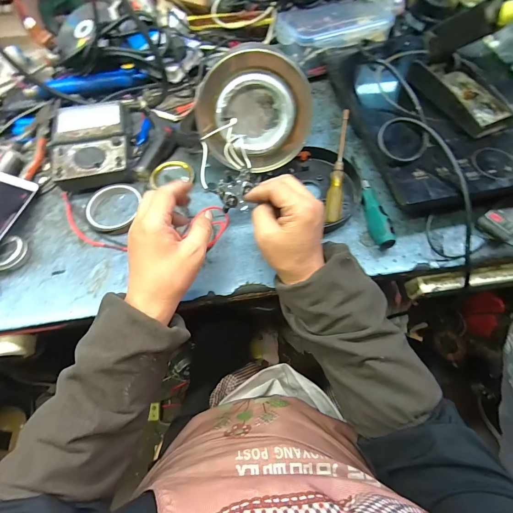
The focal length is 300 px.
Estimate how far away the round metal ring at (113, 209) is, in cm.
47.1
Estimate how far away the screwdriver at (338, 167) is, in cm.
47.2
